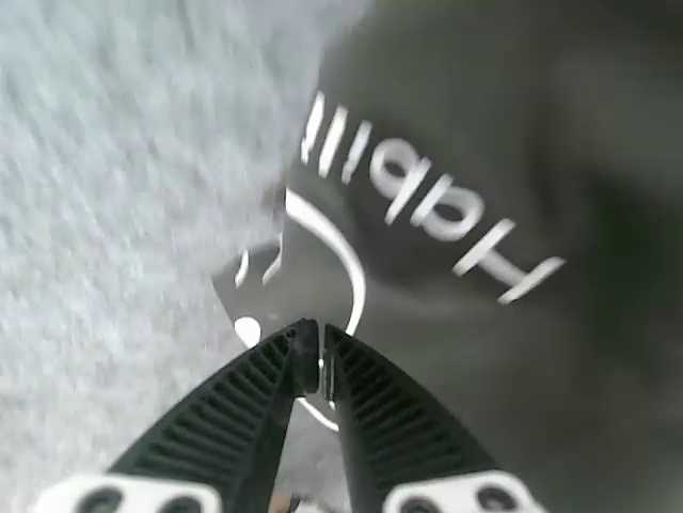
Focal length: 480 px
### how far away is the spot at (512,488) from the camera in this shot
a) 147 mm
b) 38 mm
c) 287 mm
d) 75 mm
d

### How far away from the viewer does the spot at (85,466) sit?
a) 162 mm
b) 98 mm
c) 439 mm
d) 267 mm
d

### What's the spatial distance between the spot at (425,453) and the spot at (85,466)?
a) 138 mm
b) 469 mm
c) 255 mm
c

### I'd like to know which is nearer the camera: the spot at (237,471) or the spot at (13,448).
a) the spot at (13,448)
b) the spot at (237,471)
b

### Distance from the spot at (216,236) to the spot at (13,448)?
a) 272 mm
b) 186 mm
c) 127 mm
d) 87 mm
b

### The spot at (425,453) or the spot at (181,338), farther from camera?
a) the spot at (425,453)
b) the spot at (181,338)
b

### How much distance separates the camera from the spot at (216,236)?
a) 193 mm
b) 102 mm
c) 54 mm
a

